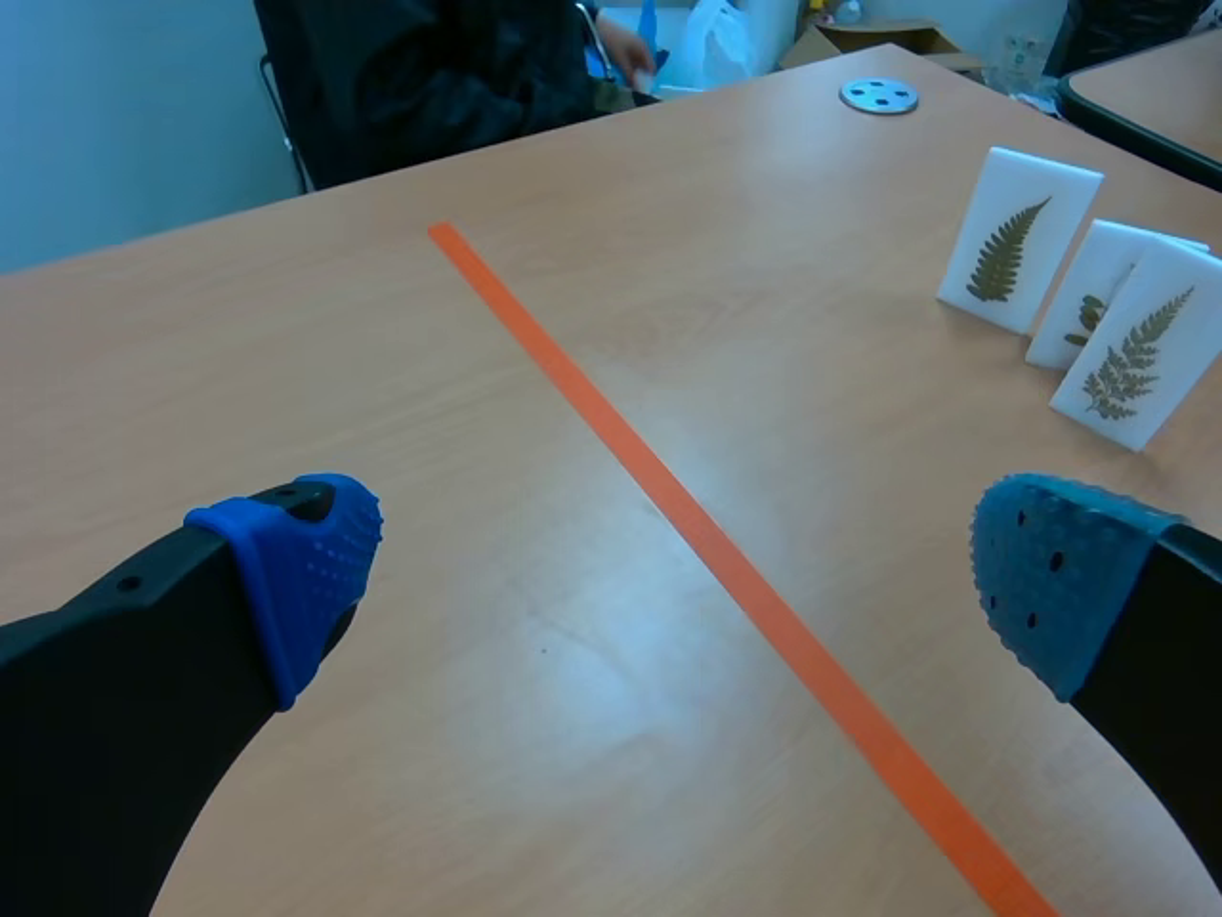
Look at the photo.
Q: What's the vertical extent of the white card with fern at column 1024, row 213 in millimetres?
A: 96
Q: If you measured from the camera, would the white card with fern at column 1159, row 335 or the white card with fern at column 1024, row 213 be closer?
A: white card with fern at column 1159, row 335
